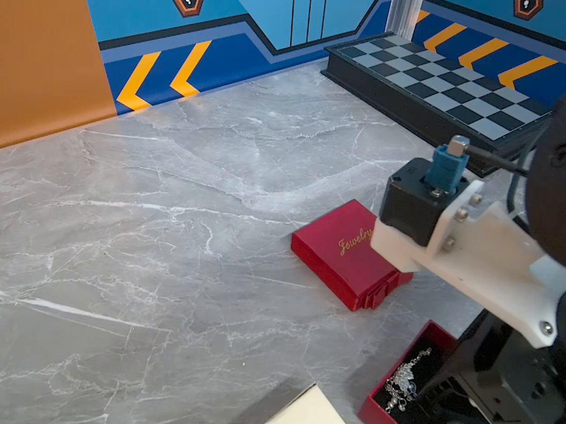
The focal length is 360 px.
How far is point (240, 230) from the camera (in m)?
0.37
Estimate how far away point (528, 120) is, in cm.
46.4
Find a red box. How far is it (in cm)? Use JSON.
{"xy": [331, 247], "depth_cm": 33.1}
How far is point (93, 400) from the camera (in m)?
0.25
